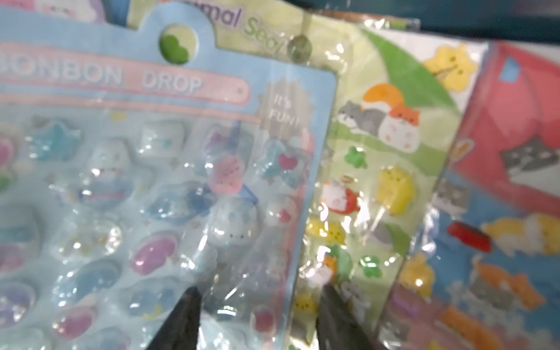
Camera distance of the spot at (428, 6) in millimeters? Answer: approx. 76 mm
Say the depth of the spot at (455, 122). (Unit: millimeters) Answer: approx. 74 mm
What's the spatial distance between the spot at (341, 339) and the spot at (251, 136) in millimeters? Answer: approx. 56 mm
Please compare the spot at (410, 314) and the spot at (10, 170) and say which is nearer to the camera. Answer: the spot at (10, 170)
